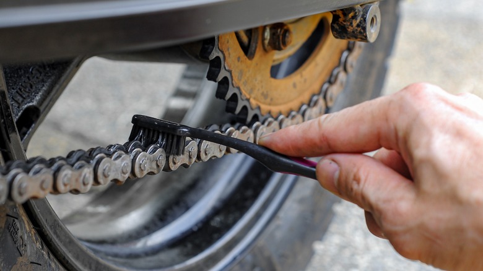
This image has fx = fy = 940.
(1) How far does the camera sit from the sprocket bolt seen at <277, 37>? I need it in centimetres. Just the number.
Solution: 79.0
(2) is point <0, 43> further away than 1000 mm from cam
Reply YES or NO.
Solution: NO
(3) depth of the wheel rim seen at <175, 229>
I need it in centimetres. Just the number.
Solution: 99.0
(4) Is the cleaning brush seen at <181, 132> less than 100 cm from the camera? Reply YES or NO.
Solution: YES
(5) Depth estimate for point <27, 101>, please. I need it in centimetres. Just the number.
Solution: 74.1
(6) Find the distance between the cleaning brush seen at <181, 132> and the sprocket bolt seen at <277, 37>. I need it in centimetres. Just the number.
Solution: 13.9
